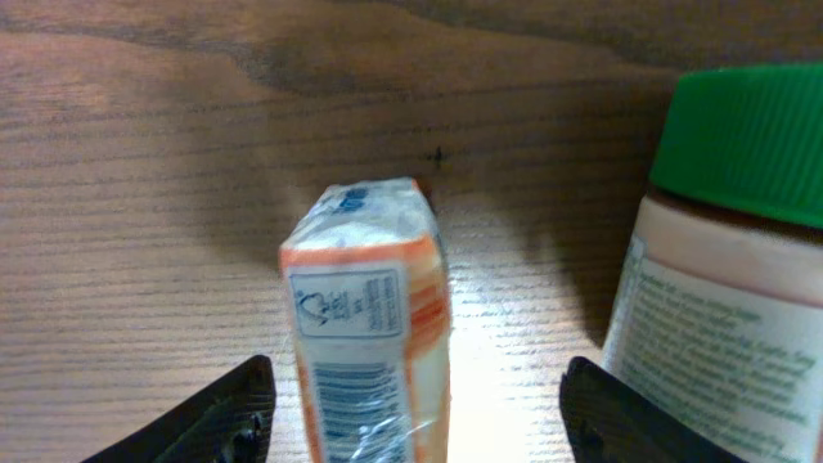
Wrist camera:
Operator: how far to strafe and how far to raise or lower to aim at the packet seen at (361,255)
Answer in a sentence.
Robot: Correction is 8 mm left and 39 mm up.
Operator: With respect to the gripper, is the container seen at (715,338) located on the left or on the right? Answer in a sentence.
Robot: For the container seen at (715,338), it's right.
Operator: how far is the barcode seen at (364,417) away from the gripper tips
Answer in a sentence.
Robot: Distance is 22 mm.
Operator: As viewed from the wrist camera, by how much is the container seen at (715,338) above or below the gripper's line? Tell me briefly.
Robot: About 26 mm up.
